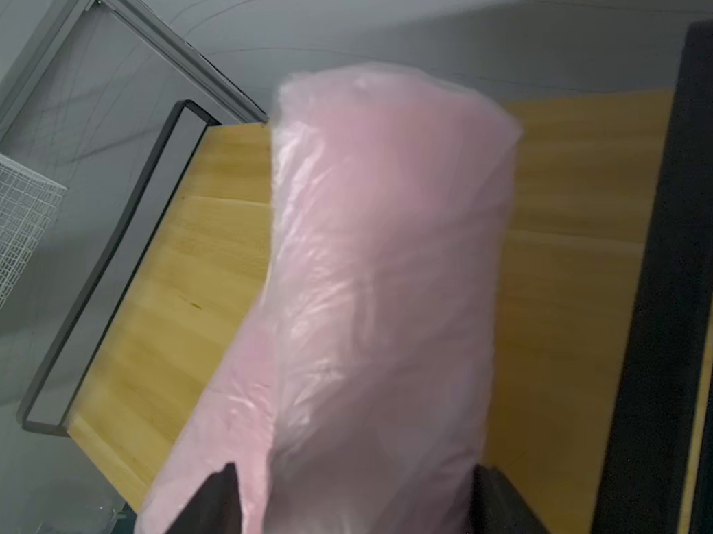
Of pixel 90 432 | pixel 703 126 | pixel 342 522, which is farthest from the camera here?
pixel 90 432

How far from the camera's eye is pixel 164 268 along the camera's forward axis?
286 mm

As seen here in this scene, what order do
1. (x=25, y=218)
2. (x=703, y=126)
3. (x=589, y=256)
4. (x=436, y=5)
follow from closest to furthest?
(x=703, y=126) < (x=589, y=256) < (x=436, y=5) < (x=25, y=218)

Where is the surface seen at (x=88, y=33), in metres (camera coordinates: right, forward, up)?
(-0.388, 0.637, 0.316)

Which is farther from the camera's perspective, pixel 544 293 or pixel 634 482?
pixel 544 293

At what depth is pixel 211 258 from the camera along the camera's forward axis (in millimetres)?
263

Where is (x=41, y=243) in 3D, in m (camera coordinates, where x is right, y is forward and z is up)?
(-0.454, 0.645, 0.032)

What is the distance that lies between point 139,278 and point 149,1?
528mm

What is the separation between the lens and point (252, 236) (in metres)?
0.250

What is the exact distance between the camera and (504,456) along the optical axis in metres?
0.136

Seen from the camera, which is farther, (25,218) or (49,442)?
(49,442)

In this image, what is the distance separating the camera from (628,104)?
0.153 m

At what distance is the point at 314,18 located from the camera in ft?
1.768

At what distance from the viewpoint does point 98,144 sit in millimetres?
676

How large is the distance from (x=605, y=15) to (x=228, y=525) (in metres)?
0.471

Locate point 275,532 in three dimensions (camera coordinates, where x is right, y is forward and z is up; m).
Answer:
(-0.015, 0.086, -0.045)

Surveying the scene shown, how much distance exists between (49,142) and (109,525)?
56.1 centimetres

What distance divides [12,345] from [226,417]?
0.667 metres

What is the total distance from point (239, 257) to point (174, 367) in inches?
2.51

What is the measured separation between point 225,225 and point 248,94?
0.605 metres

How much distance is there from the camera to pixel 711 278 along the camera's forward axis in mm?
101

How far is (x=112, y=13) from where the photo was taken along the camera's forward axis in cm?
64.7

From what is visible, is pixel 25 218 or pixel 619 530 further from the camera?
pixel 25 218
